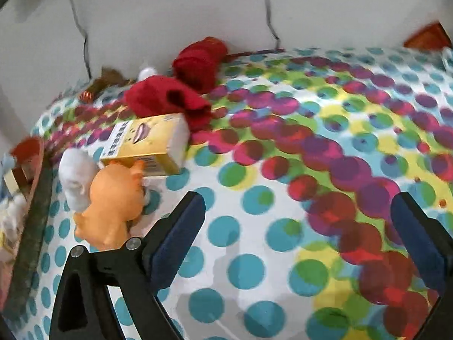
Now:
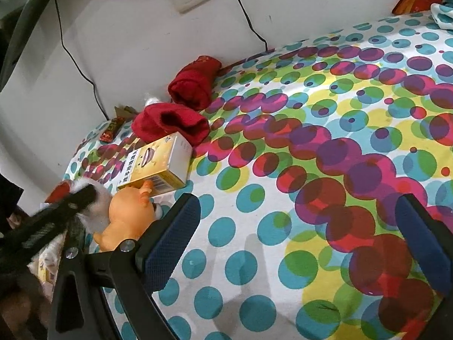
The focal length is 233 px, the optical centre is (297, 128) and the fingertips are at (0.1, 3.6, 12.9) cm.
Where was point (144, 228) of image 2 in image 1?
[139, 218]
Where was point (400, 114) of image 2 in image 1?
[407, 145]
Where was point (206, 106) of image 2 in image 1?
[208, 91]
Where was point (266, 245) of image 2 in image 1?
[275, 251]
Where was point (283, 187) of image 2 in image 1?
[294, 195]
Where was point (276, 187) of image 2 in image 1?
[287, 194]
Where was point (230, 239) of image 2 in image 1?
[233, 240]
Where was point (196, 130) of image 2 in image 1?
[198, 115]
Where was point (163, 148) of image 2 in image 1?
[163, 128]
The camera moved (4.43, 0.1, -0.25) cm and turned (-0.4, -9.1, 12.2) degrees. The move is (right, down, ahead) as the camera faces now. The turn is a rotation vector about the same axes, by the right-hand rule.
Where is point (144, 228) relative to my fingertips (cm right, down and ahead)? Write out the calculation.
Match in image 1: (139, 218)
Lens distortion: too large to triangulate
Depth ~ 14.9 cm
Right of the camera ~ -12.6 cm
Down from the camera ~ 8.3 cm
Offset = (right, down, depth) - fingertips = (-12.6, 8.3, 14.9) - (0.1, 3.6, 12.9) = (-12.7, 4.7, 2.0) cm
Is that point where the fingertips would close? no
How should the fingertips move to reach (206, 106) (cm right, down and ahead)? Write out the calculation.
Match in image 1: (208, 91)
Lens distortion: small
With the camera's turn undone = (208, 91) rotated by (0.4, 9.1, -12.2) degrees = (242, 106)
Shift in x = 242 - 206 = 36 px
Pixels from centre = 242 - 297 = -55 px
Depth = (focal length * move right - pixels from centre * move ahead) / shift = (233 * 4.43 - (-55) * (-0.25)) / 36 = (1032.19 - 13.75) / 36 = 1018.44 / 36 = 28.3 cm
Right of the camera ~ -11.8 cm
Down from the camera ~ -2.9 cm
Offset = (right, down, depth) - fingertips = (-11.8, -2.9, 28.3) - (0.1, 3.6, 12.9) = (-11.9, -6.5, 15.4) cm
Is that point where the fingertips would close? no
